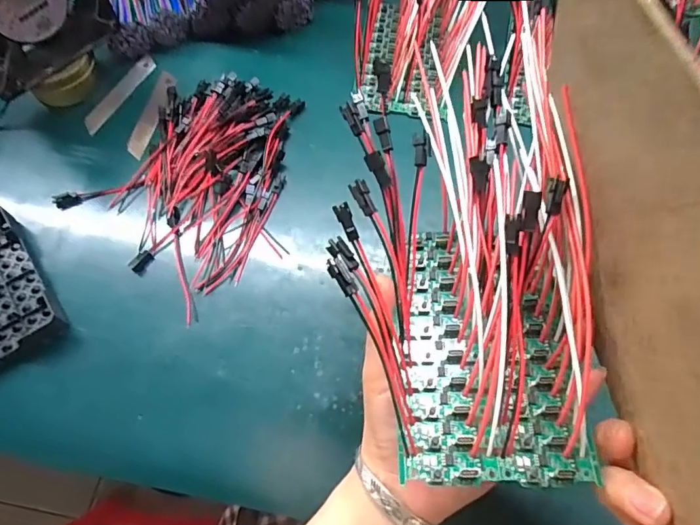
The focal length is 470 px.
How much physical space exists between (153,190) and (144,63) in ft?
0.479

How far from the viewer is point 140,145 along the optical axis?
40.7cm

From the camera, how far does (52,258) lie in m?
0.368

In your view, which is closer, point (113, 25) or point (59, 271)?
point (59, 271)

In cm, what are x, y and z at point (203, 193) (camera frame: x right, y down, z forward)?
(-12.2, -5.7, 39.1)

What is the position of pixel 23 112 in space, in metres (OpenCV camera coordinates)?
(-0.294, -0.135, 0.423)

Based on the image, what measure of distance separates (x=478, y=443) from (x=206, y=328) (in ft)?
0.714

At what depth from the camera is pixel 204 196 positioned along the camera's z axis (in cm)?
39.1

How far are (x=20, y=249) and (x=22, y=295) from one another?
41mm

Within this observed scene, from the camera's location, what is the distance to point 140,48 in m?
0.441

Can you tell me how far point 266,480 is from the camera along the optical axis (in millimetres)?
315

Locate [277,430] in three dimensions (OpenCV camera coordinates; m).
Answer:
(-0.050, 0.117, 0.327)

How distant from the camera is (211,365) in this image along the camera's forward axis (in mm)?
341

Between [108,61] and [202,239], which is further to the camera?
[108,61]

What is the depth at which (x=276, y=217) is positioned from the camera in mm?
391

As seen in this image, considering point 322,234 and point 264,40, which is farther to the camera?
point 264,40

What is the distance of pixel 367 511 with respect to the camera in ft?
0.862

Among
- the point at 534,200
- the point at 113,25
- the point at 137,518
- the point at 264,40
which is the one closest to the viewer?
the point at 534,200

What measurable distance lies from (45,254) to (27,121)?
0.479 ft

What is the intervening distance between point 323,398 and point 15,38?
0.353m

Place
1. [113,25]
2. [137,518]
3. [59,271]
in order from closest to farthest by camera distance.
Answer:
[59,271] → [113,25] → [137,518]

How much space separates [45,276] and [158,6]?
257mm

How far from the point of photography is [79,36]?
40.4cm
